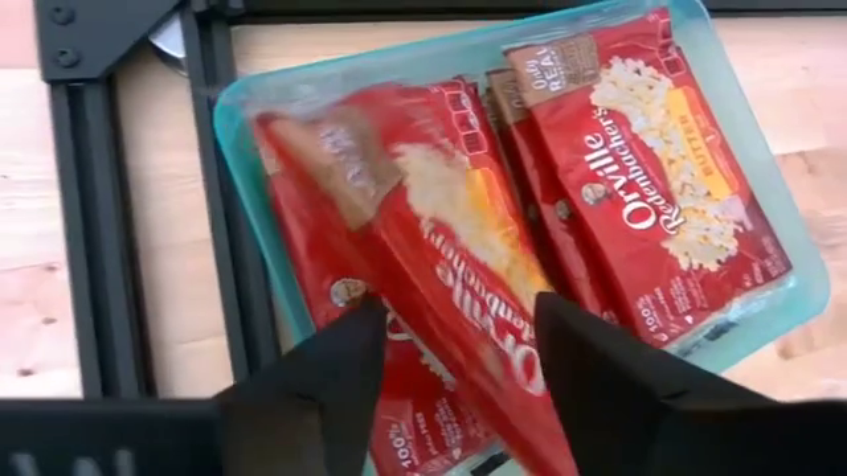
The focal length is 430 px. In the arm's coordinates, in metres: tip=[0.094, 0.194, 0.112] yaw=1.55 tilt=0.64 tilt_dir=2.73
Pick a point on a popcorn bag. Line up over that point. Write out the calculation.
Popcorn bag: at (437, 250)
Where the gripper would land: (419, 325)
Offset right in the image ≈ 0.005 m
Offset up in the image ≈ 0.027 m
Image right, in the arm's axes = (cos(yaw), sin(yaw)) = (cos(1.55), sin(1.55)) = (0.021, 1.000)
Image up, in the arm's axes = (-sin(yaw), cos(yaw)) = (-1.000, 0.021)
Move = offset right × image right + offset up × image up = 0.005 × (0.021, 1.000) + 0.027 × (-1.000, 0.021) = (-0.027, 0.006) m
Target = tip + move = (0.094, 0.194) + (-0.027, 0.006) = (0.067, 0.200) m
Length of the move = √((-0.027)² + 0.006²) = 0.028 m
Lined up to begin with (within 0.02 m)? 0.028 ≥ 0.02, so no
